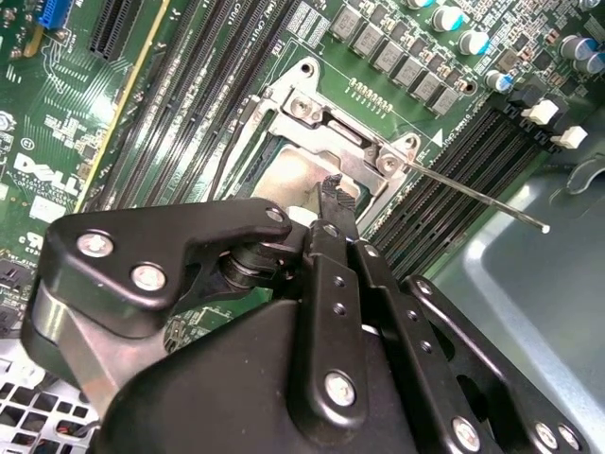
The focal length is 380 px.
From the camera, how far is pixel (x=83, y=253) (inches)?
2.6 inches.
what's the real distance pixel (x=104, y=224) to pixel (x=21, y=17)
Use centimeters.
8.8 centimeters.
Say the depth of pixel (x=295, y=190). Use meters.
0.167 meters.
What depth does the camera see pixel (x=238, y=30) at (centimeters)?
13.9 centimeters.
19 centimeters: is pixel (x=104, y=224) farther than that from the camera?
No.
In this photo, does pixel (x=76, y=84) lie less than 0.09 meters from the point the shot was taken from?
No.
